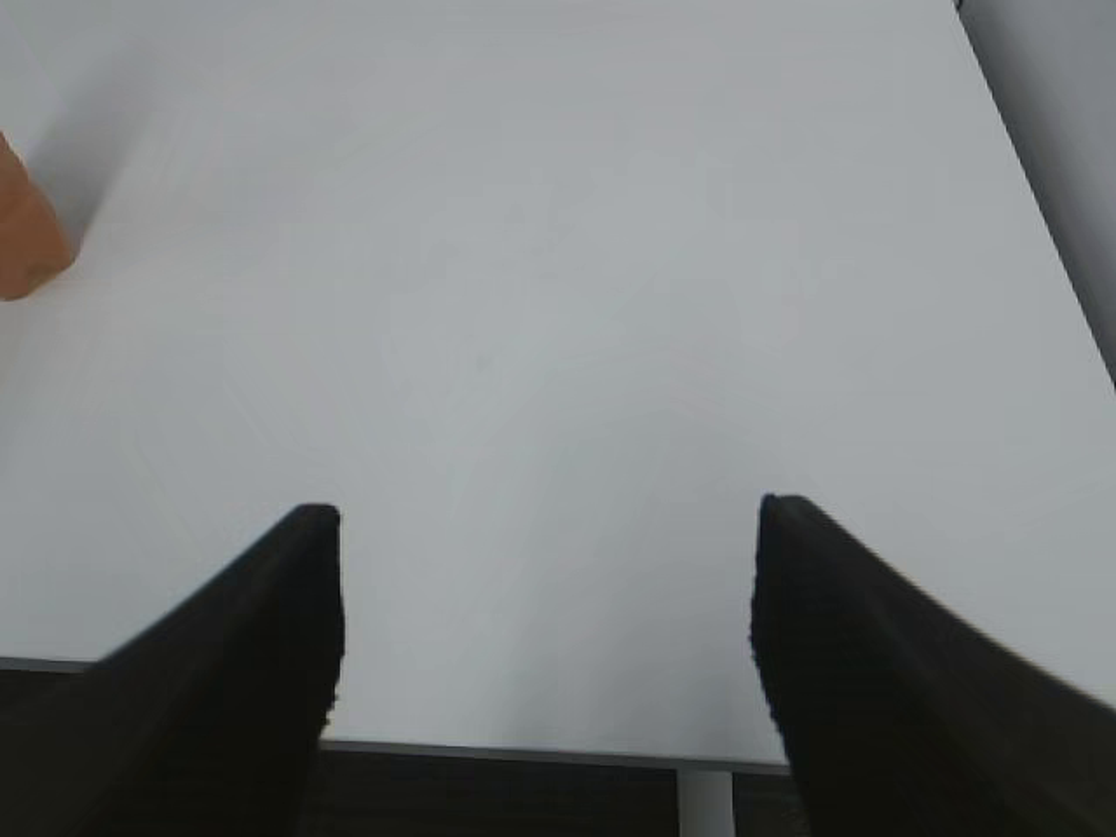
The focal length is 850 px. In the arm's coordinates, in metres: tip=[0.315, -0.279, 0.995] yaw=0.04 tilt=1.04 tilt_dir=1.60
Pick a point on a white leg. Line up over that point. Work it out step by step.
White leg: pixel (705, 801)
Going straight down, the gripper lands at: (540, 825)
Offset right in the picture ≈ 0.068 m
Offset up in the picture ≈ 0.012 m
Picture right, in the arm's axes = (cos(yaw), sin(yaw)) = (cos(0.04), sin(0.04)) = (0.999, 0.040)
Picture up, in the arm's axes = (-sin(yaw), cos(yaw)) = (-0.040, 0.999)
Move = offset right · picture right + offset up · picture up = 0.068 · (0.999, 0.040) + 0.012 · (-0.040, 0.999) = (0.067, 0.015) m
Target = tip + move = (0.315, -0.279) + (0.067, 0.015) = (0.382, -0.264) m
Distance to move = √(0.067² + 0.015²) = 0.069 m
Already lined up (within 0.02 m)? 0.069 ≥ 0.02, so no
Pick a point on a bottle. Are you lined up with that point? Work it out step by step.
Bottle: pixel (28, 236)
Going straight down, the gripper lands at: (540, 825)
Offset right in the picture ≈ -0.232 m
Offset up in the picture ≈ 0.238 m
Picture right, in the arm's axes = (cos(yaw), sin(yaw)) = (cos(0.04), sin(0.04)) = (0.999, 0.040)
Picture up, in the arm's axes = (-sin(yaw), cos(yaw)) = (-0.040, 0.999)
Move = offset right · picture right + offset up · picture up = -0.232 · (0.999, 0.040) + 0.238 · (-0.040, 0.999) = (-0.241, 0.228) m
Target = tip + move = (0.315, -0.279) + (-0.241, 0.228) = (0.074, -0.051) m
Distance to move = √((-0.241)² + 0.228²) = 0.332 m
Lined up (within 0.02 m)? 0.332 ≥ 0.02, so no
